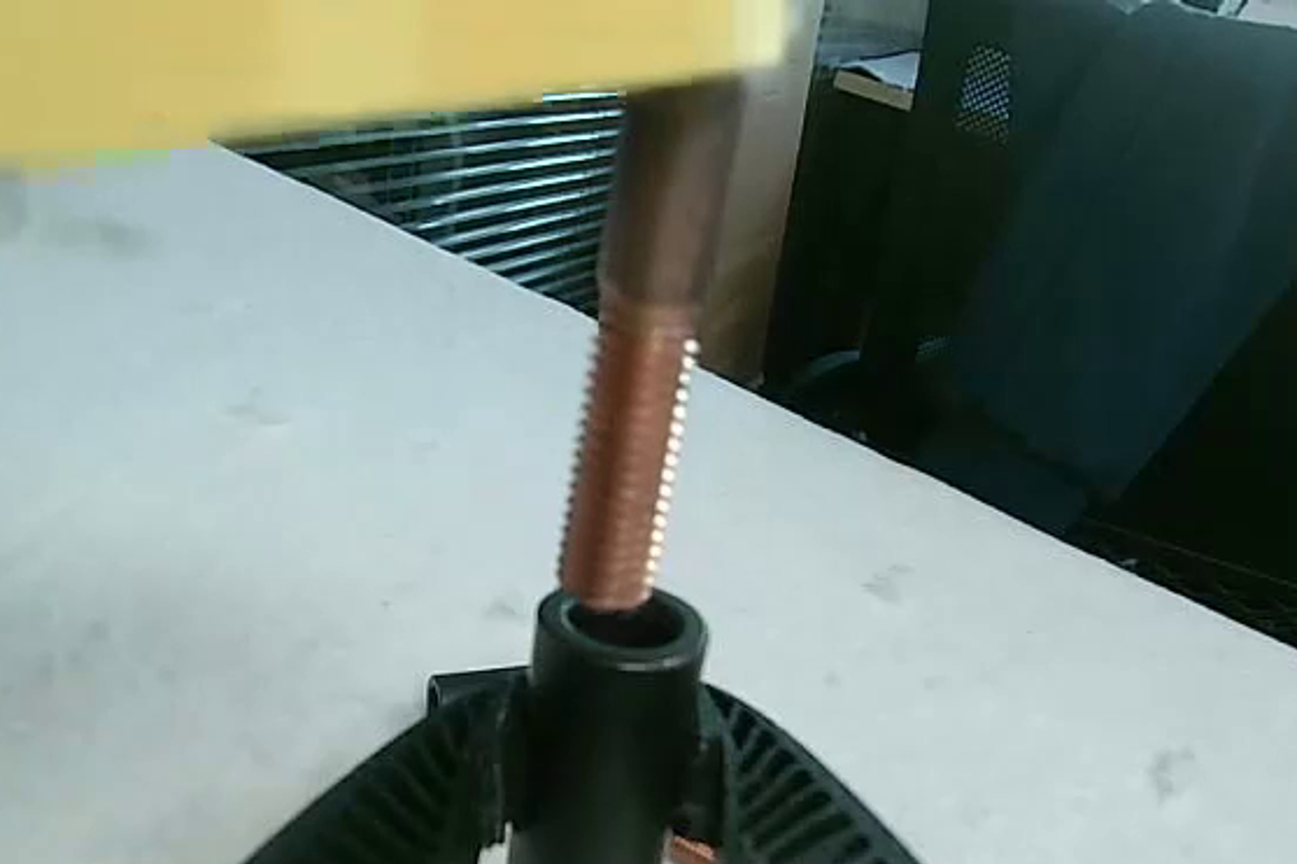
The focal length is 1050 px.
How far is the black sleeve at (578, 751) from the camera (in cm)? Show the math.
Physical size ≈ 2.2 cm
Opposite edges: (507, 738), (693, 772)
Size in pixels = √((693 - 507)² + (772 - 738)²) = 189 px
Distance = focal length × physical size / size in pixels = 1050 × 2.2 / 189 = 12.2 cm
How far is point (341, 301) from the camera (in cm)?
51.1
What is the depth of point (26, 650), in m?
0.29
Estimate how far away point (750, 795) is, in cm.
11.0
